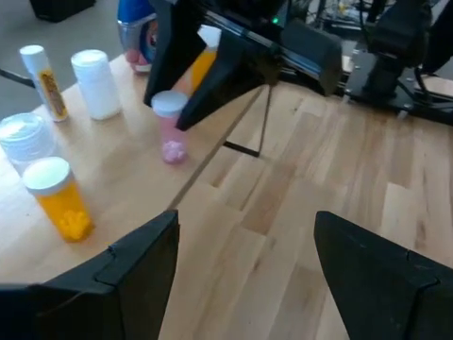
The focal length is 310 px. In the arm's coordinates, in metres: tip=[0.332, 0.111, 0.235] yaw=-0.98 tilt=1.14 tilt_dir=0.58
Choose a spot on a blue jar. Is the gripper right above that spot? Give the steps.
Blue jar: at (138, 34)
Going straight down, the gripper lands: below the image
Error right in the image ≈ -0.105 m
Error up in the image ≈ 0.278 m
Image right, in the arm's axes = (cos(yaw), sin(yaw)) = (cos(-0.98), sin(-0.98)) = (0.557, -0.830)
Image up, in the arm's axes = (-sin(yaw), cos(yaw)) = (0.830, 0.557)
Move = error right × image right + error up × image up = -0.105 × (0.557, -0.830) + 0.278 × (0.830, 0.557) = (0.172, 0.242) m
Goal = tip + move = (0.332, 0.111) + (0.172, 0.242) = (0.504, 0.353) m
Distance to move = √(0.172² + 0.242²) = 0.297 m
Lined up (within 0.02 m)? 0.297 ≥ 0.02, so no
